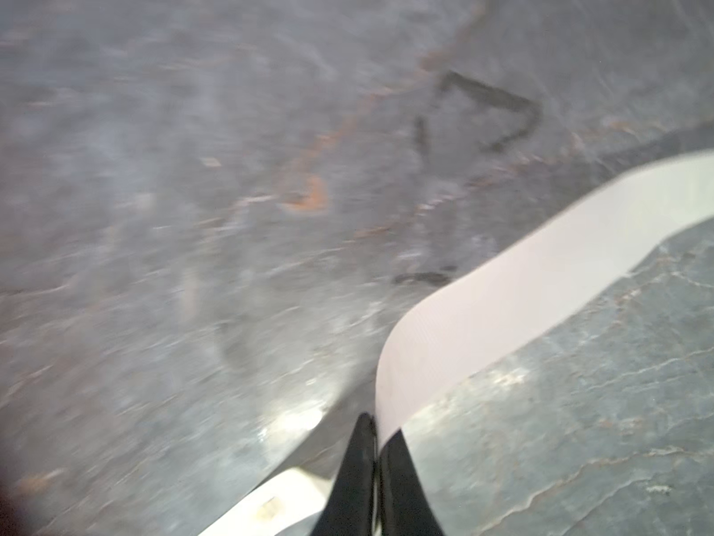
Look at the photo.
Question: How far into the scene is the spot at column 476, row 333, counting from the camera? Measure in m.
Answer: 0.137 m

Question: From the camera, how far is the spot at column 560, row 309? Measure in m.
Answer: 0.128 m

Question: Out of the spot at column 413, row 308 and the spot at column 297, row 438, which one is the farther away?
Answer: the spot at column 297, row 438

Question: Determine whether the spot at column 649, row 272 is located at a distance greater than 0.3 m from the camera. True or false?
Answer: false

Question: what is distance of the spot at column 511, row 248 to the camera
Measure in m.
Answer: 0.127 m

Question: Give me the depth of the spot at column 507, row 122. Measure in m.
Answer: 0.117 m

